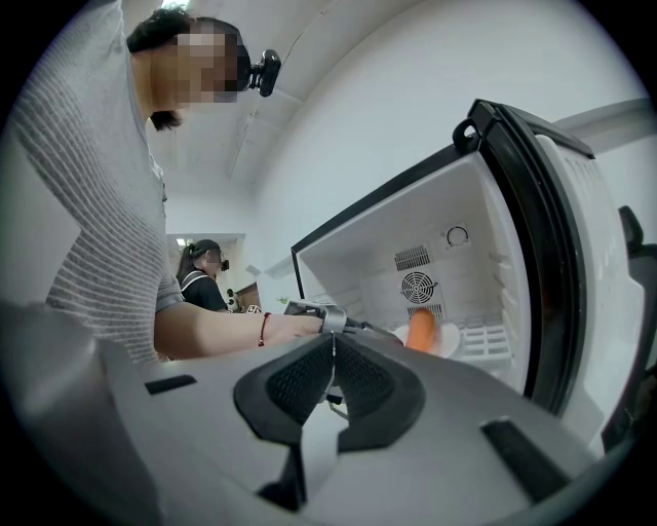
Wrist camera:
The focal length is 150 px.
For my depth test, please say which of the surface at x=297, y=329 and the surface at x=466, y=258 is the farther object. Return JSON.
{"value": "surface at x=466, y=258"}
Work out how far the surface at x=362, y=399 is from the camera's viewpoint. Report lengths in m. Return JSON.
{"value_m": 0.071}
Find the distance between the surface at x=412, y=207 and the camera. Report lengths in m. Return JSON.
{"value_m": 0.218}
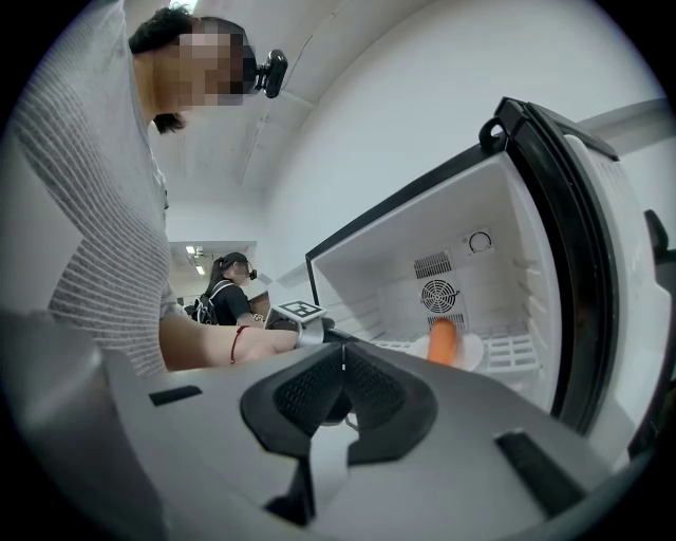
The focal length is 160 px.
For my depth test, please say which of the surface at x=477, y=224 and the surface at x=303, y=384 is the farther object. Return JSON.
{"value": "surface at x=477, y=224"}
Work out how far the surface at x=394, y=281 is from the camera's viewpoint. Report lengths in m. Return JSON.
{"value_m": 0.450}
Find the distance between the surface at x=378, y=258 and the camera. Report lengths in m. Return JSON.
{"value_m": 0.431}
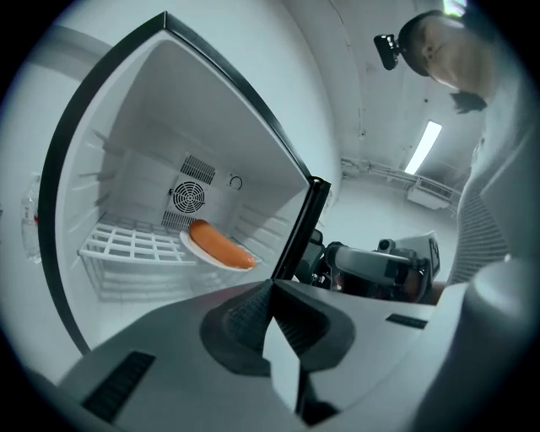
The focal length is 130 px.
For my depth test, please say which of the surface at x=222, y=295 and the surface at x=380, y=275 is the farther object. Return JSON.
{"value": "surface at x=380, y=275"}
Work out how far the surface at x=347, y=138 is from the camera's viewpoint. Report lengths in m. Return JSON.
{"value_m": 2.009}
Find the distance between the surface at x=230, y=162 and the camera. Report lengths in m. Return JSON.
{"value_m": 0.340}
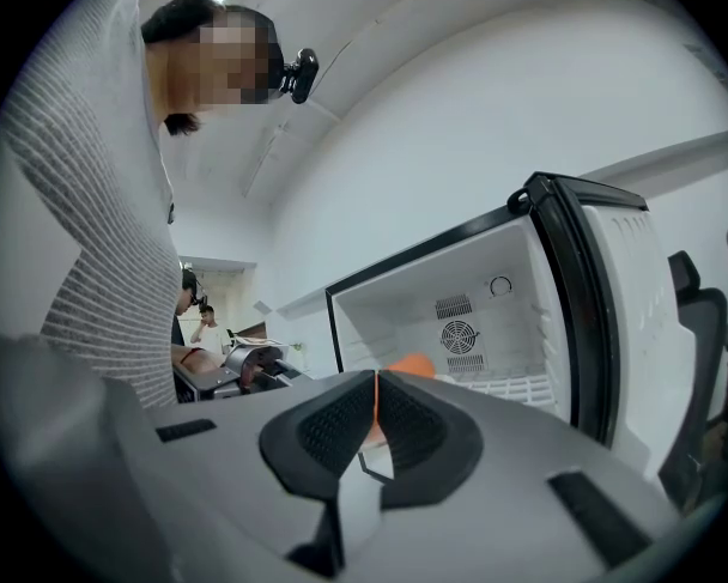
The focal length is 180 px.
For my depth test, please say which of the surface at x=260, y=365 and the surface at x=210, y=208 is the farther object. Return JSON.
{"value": "surface at x=210, y=208"}
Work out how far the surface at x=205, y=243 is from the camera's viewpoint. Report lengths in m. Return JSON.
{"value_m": 1.707}
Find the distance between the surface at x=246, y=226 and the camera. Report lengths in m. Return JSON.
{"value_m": 2.132}
